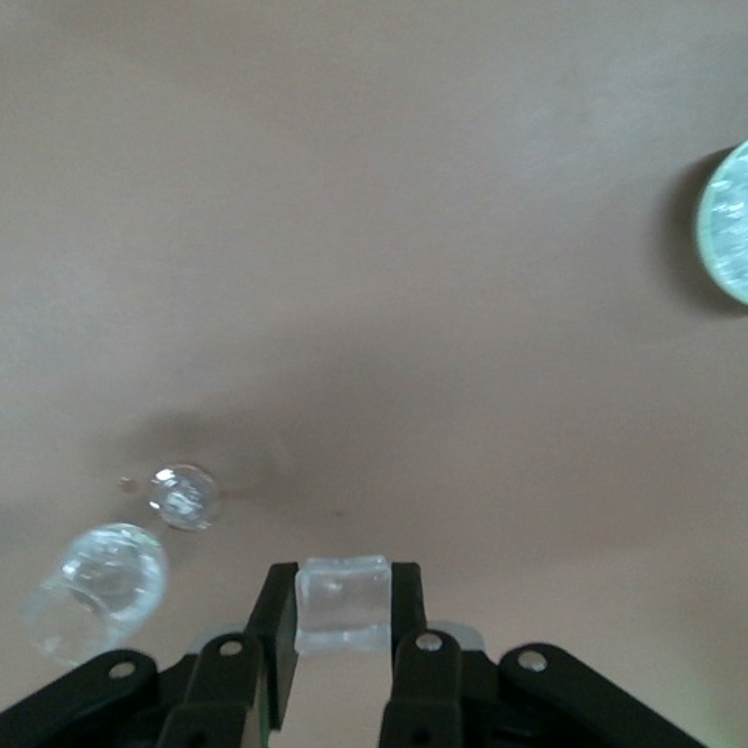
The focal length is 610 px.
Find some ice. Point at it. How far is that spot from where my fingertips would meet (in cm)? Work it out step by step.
Where the fingertips would meet: at (343, 596), depth ≈ 16.4 cm
Ice: at (343, 592), depth ≈ 15.4 cm
Ahead = object depth - fingertip depth = 15.4 - 16.4 = -1.0 cm
Right of the fingertips ≈ 0.1 cm
Down from the fingertips ≈ -0.4 cm
Total distance = √(ahead² + right² + down²) = √((-1.0)² + 0.1² + (-0.4)²) = 1.1 cm
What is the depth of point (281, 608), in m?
0.136
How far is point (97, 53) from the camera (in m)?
0.491
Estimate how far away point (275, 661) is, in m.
0.124
